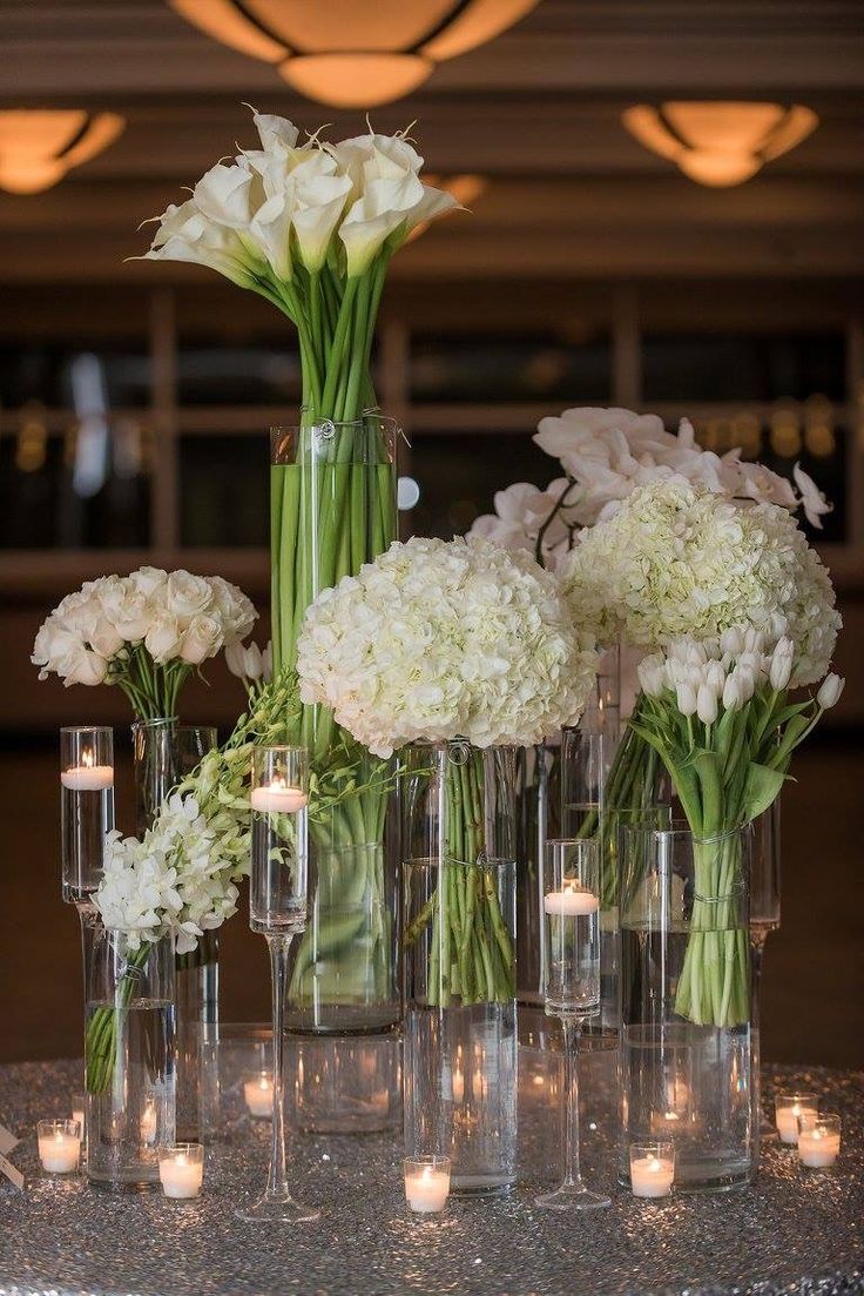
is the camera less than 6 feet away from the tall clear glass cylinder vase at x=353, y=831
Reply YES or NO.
NO

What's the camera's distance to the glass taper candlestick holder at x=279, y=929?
approximately 9.0 feet

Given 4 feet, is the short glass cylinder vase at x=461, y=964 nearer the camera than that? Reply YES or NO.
NO

